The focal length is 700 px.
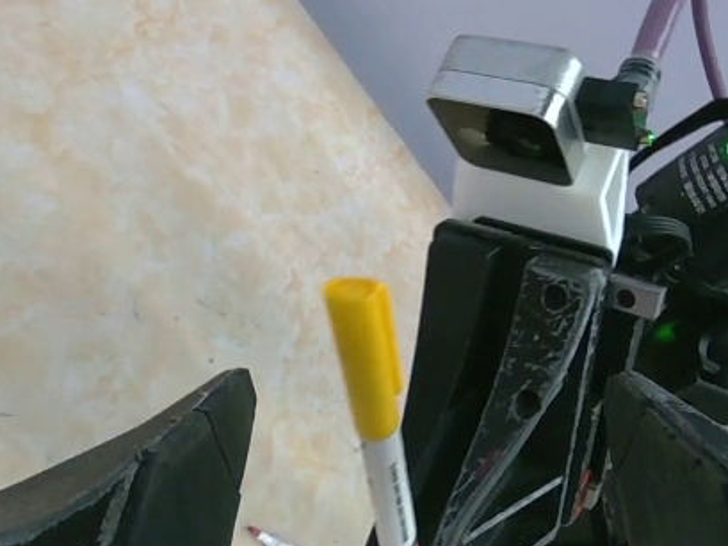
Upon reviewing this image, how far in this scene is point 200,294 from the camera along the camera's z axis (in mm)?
489

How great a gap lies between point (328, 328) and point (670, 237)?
352 mm

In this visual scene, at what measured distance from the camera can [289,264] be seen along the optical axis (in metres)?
0.56

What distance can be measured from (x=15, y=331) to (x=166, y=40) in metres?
0.29

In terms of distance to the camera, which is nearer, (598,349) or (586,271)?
(586,271)

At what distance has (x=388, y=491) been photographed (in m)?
0.17

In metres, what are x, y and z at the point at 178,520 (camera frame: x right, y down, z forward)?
(-0.028, 0.037, 0.105)

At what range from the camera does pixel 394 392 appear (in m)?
0.16

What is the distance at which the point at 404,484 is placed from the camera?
0.17 meters

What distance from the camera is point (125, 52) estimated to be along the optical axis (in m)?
0.54

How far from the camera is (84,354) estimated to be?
41.0 cm

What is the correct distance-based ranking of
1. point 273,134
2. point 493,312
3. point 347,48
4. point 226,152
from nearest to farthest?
point 493,312
point 226,152
point 273,134
point 347,48

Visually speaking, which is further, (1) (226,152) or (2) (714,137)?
(1) (226,152)

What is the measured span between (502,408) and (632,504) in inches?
3.20

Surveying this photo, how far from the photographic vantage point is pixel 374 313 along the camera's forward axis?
0.460 ft

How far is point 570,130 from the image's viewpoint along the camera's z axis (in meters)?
0.19

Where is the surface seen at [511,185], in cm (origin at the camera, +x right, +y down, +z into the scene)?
(4.8, -2.8, 22.3)

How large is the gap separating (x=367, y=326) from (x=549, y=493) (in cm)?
12.3

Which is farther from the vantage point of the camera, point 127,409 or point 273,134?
point 273,134

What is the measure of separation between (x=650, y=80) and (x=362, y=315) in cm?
11.4

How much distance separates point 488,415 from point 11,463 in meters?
0.27

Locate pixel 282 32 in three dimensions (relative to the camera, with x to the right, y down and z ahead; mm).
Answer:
(-80, -238, 707)

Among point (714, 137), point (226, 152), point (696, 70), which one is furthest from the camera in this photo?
point (696, 70)
